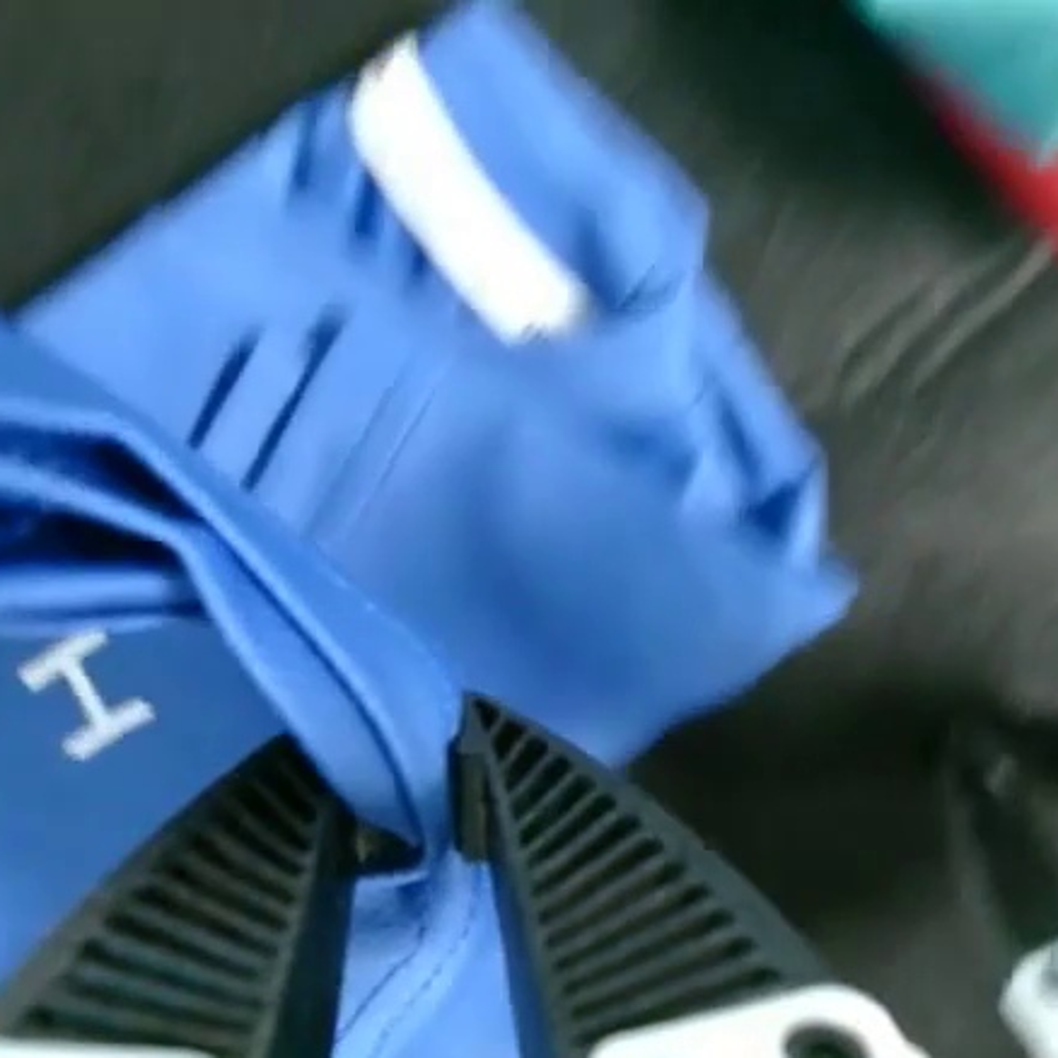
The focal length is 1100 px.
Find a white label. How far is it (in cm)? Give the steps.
Location: (464, 194)
Edge pixels: (365, 67), (549, 336)
Span in pixels = sqrt((549 - 365)^2 + (336 - 67)^2) = 326 px
Physical span ≈ 6.0 cm
Distance = focal length * physical span / span in pixels = 1100 * 6.0 / 326 = 20.2 cm
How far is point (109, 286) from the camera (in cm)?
20.3
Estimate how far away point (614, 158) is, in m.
0.191
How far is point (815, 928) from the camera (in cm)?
19.9
